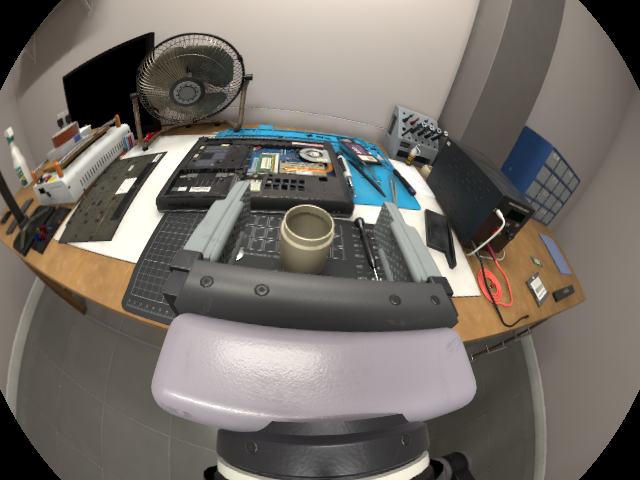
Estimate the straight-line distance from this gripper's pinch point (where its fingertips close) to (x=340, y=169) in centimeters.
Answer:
24.3

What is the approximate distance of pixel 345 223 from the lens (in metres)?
0.314

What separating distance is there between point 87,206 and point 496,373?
1.922m

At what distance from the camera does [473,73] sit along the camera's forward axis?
323 mm

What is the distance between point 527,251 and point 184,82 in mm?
958

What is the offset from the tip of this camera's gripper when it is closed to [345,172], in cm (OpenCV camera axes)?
(5.1, -10.5, 23.7)

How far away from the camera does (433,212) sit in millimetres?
375

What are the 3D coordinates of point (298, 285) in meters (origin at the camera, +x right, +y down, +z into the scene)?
(-0.007, 0.014, 0.065)

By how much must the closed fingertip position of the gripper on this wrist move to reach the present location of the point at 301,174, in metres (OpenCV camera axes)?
(-0.027, -0.082, 0.180)

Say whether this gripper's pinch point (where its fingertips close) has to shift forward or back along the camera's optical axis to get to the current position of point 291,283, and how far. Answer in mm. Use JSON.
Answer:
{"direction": "back", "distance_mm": 87}

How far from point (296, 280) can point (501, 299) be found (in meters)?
0.406

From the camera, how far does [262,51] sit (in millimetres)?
383

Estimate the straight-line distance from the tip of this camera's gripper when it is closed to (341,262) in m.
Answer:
0.129

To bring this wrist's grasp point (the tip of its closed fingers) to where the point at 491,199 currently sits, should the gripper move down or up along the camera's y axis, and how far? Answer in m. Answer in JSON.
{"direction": "up", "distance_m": 0.043}

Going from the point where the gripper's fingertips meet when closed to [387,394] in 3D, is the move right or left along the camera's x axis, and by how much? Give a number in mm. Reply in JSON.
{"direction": "right", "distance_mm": 19}

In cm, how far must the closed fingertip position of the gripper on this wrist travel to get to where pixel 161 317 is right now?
20.1

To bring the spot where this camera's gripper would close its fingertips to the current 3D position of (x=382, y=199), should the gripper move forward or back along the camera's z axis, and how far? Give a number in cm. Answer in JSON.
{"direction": "forward", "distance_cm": 22.4}

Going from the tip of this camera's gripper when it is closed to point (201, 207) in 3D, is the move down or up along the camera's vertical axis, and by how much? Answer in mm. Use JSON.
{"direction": "up", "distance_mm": 23}

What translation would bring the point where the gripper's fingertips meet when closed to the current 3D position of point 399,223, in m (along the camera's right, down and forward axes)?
(0.053, 0.013, -0.024)

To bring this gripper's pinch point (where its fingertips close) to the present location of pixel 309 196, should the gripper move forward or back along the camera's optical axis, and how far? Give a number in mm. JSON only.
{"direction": "forward", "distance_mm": 147}
